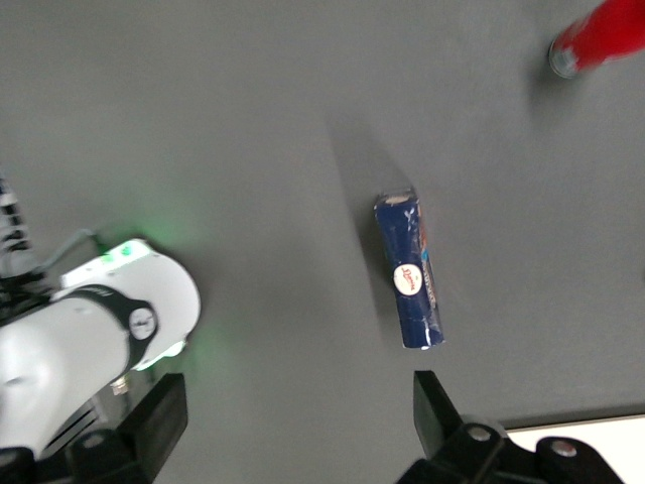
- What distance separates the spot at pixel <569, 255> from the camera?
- Approximately 43.1 cm.
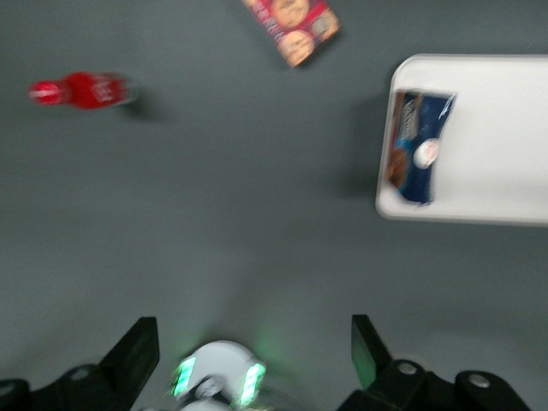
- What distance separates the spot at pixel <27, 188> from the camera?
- Approximately 60.1 cm.
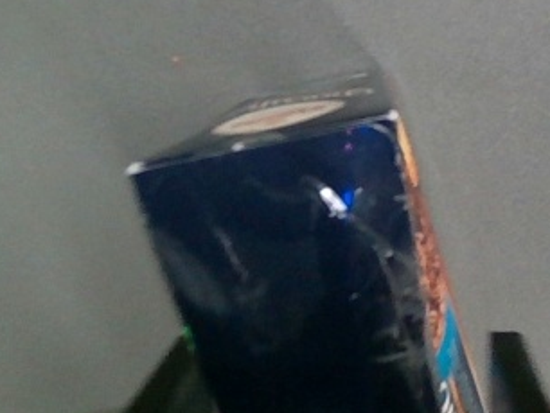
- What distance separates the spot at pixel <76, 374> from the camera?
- Approximately 23.8 cm.
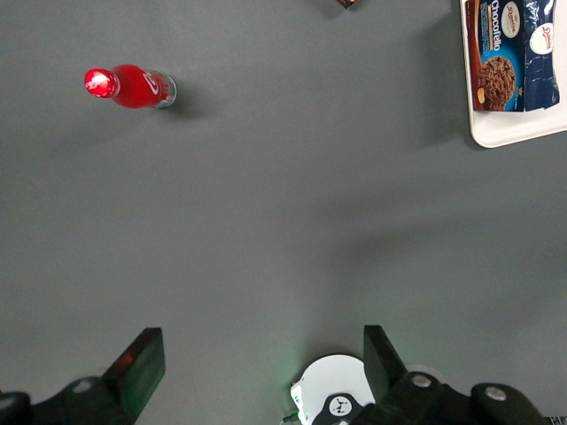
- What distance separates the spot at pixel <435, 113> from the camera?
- Approximately 52.6 cm.
